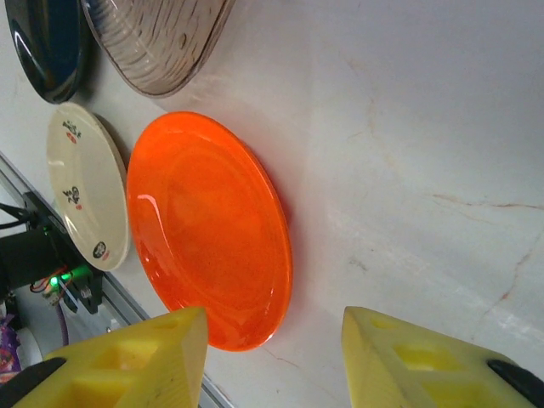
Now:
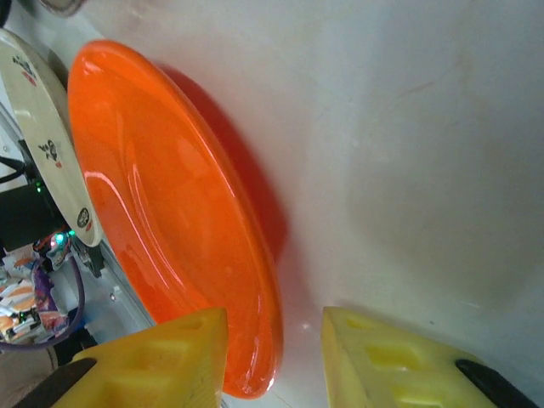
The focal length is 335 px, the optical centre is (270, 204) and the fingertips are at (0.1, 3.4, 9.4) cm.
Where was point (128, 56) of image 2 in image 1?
[198, 118]
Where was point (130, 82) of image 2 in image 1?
[191, 135]
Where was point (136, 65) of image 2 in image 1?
[203, 122]
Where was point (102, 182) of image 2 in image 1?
[146, 202]
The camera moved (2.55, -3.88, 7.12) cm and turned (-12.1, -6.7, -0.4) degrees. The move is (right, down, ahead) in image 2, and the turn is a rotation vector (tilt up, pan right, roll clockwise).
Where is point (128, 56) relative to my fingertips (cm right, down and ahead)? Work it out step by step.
Same point in image 1: (198, 118)
Lens distortion: small
Corrected for the turn = (198, 118) rotated by (12.1, 6.7, 0.4) degrees = (235, 39)
Disparity in x = 235 − 128 = 107 px
Pixels from centre = 235 − 270 = -35 px
Depth = (focal length × move right − pixels from centre × move ahead) ÷ disparity = (335 × 2.55 − (-35) × 7.12) ÷ 107 = (854.25 − (-249.2)) ÷ 107 = 1103.45 ÷ 107 = 10.3 cm
Right of the camera = (x − centre x) × depth ÷ focal length = (128 − 270) × 10.3 ÷ 335 = -4.4 cm
Down from the camera = (y − centre y) × depth ÷ focal length = (56 − 204) × 10.3 ÷ 335 = -4.6 cm
From the fingertips = (right, down, depth) − fingertips = (-4.4, -4.6, 10.3) − (0.1, 3.4, 9.4) = (-4.5, -8.0, 0.9) cm
Between the fingers? no
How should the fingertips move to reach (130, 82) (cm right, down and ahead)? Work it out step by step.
Same point in image 1: (191, 135)
Lens distortion: small
Corrected for the turn = (191, 135) rotated by (12.1, 6.7, 0.4) degrees = (228, 59)
Disparity in x = 228 − 130 = 98 px
Pixels from centre = 228 − 270 = -42 px
Depth = (focal length × move right − pixels from centre × move ahead) ÷ disparity = (335 × 2.55 − (-42) × 7.12) ÷ 98 = (854.25 − (-299.04)) ÷ 98 = 1153.29 ÷ 98 = 11.8 cm
Right of the camera = (x − centre x) × depth ÷ focal length = (130 − 270) × 11.8 ÷ 335 = -4.9 cm
Down from the camera = (y − centre y) × depth ÷ focal length = (82 − 204) × 11.8 ÷ 335 = -4.3 cm
From the fingertips = (right, down, depth) − fingertips = (-4.9, -4.3, 11.8) − (0.1, 3.4, 9.4) = (-5.0, -7.7, 2.4) cm
Between the fingers? no
